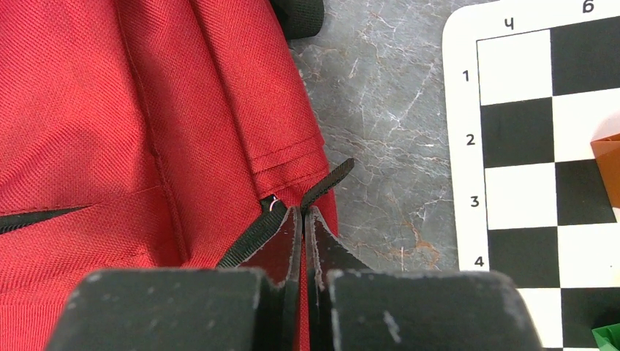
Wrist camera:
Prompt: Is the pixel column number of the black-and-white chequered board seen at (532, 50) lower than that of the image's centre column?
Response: no

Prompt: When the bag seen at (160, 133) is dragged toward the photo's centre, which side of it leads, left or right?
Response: right

